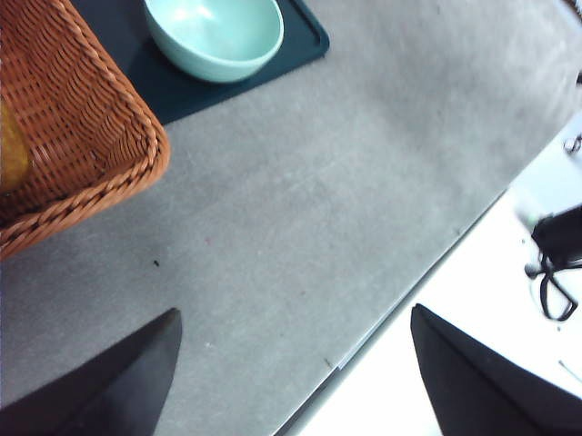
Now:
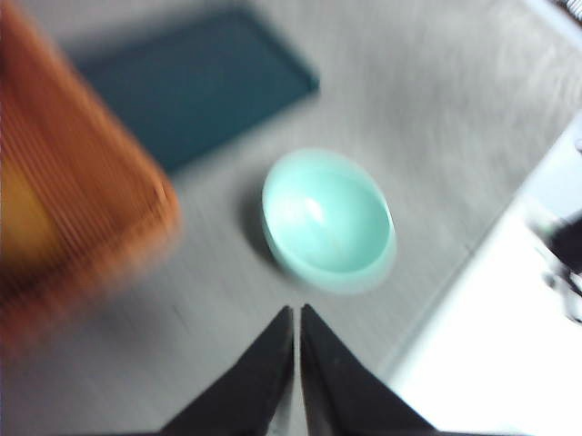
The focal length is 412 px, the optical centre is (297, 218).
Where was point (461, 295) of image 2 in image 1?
[446, 278]
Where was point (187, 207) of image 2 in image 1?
[180, 161]
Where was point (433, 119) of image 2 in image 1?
[438, 98]
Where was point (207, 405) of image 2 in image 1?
on the gripper
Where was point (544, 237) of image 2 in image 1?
[532, 229]
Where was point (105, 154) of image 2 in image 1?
[96, 94]
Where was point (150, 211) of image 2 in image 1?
[141, 161]
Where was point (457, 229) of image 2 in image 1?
[450, 212]
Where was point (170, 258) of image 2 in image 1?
[158, 211]
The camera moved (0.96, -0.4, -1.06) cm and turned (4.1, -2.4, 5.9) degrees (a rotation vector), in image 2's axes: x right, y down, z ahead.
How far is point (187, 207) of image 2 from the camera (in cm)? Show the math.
In image 1: (180, 161)
Lens distortion: small
Without the rotation = (180, 161) rotated by (-4.1, 2.4, -5.9) degrees = (195, 202)
Shift in x = 195 − 187 = 8 px, too small to triangulate
Depth ≈ 37.2 cm
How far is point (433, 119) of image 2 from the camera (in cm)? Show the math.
In image 1: (438, 98)
Lens distortion: small
Without the rotation = (438, 98) rotated by (-4.1, 2.4, -5.9) degrees = (443, 113)
Shift in x = 443 − 433 = 10 px
Pixels from centre = 443 − 297 = 146 px
Depth = (focal length × move right − pixels from centre × move ahead) ÷ shift = (412 × 0.96 − 146 × (-1.06)) ÷ 10 = (395.52 − (-154.76)) ÷ 10 = 550.28 ÷ 10 = 55.0 cm
